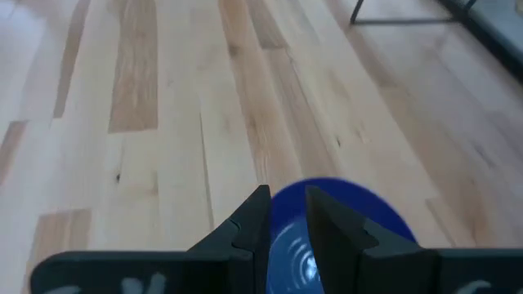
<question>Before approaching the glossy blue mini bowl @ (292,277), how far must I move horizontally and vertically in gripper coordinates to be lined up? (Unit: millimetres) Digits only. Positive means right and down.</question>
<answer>11, 99</answer>
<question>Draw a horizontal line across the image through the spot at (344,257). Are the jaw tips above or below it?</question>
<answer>above</answer>
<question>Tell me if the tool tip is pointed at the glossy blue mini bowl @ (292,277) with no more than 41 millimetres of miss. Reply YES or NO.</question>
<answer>NO</answer>
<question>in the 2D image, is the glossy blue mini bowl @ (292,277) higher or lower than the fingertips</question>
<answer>lower</answer>
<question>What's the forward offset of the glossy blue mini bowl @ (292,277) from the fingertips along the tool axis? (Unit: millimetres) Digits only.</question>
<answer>51</answer>
